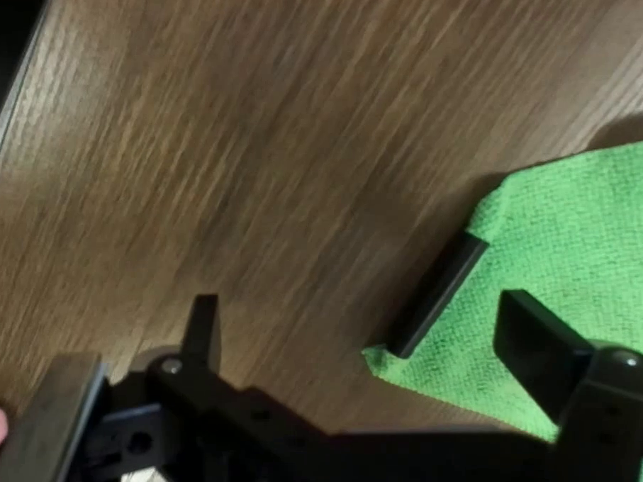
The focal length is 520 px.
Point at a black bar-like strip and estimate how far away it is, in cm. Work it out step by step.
Pixel: (438, 297)
Edge pixels: (391, 353), (474, 235)
Size in the image = √((474 - 391)² + (353 - 235)²) = 144 px
Actual size ≈ 5.0 cm
Depth = focal length · actual size / size in the image = 520 · 5.0 / 144 = 18.1 cm
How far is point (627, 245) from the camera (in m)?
0.18
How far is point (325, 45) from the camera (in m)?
0.15
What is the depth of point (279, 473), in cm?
8.1
